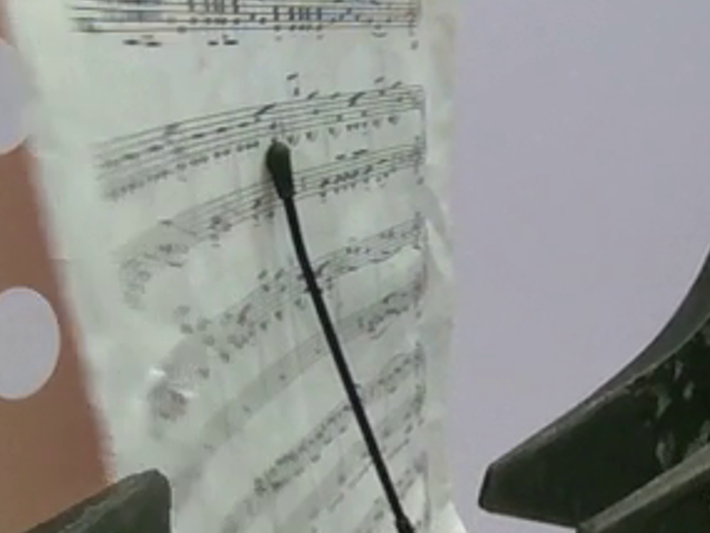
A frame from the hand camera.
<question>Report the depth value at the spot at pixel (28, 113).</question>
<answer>approx. 18.4 cm</answer>
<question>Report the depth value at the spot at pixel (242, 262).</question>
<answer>approx. 23.8 cm</answer>
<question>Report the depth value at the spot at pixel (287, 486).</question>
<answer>approx. 25.7 cm</answer>
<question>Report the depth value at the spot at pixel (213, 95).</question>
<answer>approx. 22.7 cm</answer>
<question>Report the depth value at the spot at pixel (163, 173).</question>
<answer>approx. 21.1 cm</answer>
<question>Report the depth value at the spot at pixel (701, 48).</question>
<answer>approx. 69.5 cm</answer>
